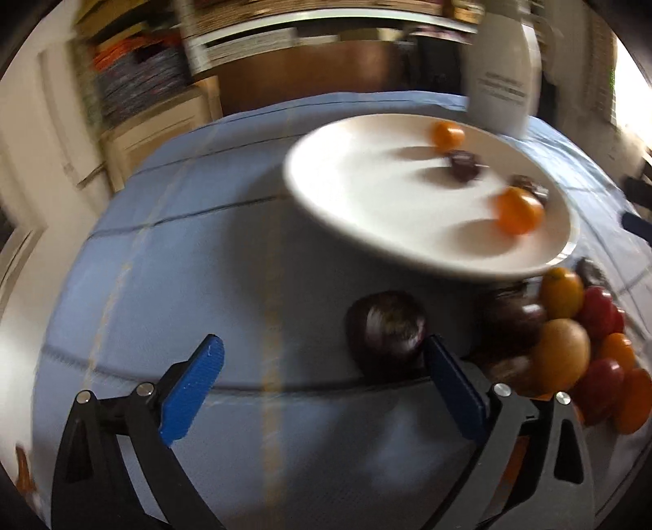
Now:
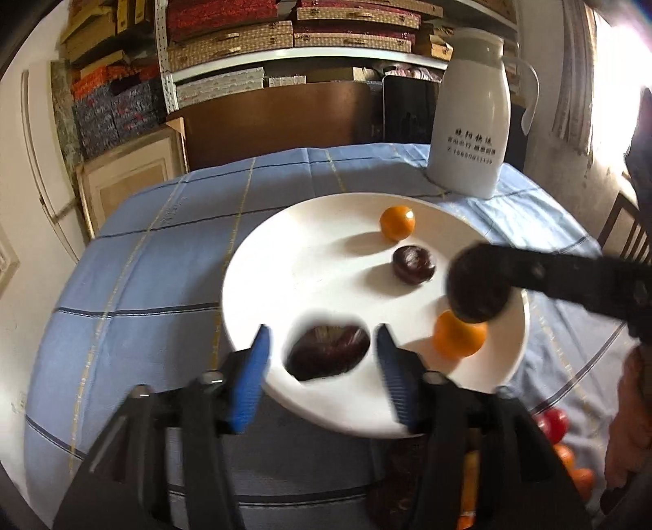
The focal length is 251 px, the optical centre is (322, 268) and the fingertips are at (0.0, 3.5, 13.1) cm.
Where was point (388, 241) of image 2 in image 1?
[436, 152]
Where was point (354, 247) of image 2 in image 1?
[404, 154]
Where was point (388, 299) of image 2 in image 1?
[445, 191]
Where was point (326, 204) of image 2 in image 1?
[373, 120]
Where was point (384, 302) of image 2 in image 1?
[441, 192]
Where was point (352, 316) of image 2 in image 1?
[412, 201]
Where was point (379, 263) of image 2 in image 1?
[431, 166]
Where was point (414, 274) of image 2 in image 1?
[468, 170]
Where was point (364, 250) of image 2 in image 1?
[414, 156]
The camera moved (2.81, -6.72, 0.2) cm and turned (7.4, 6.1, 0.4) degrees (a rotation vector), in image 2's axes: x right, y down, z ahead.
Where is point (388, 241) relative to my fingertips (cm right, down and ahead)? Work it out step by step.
Same point in image 1: (436, 152)
Lens distortion: too large to triangulate
Depth ~ 26.2 cm
Right of the camera = (x - centre x) * depth / focal length = (388 - 322) * 26.2 / 251 = 6.9 cm
Down from the camera = (y - centre y) * depth / focal length = (241 - 268) * 26.2 / 251 = -2.8 cm
From the fingertips = (right, down, depth) - fingertips = (6.9, -2.8, 26.2) - (0.0, 3.5, 13.1) = (6.9, -6.3, 13.1) cm
Is that point where the fingertips would close? no
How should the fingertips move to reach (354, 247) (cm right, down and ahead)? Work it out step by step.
Same point in image 1: (404, 154)
Lens distortion: too large to triangulate
Depth ~ 25.7 cm
Right of the camera = (x - centre x) * depth / focal length = (354 - 322) * 25.7 / 251 = 3.3 cm
Down from the camera = (y - centre y) * depth / focal length = (247 - 268) * 25.7 / 251 = -2.2 cm
From the fingertips = (right, down, depth) - fingertips = (3.3, -2.2, 25.7) - (0.0, 3.5, 13.1) = (3.3, -5.7, 12.6) cm
Is that point where the fingertips would close? no
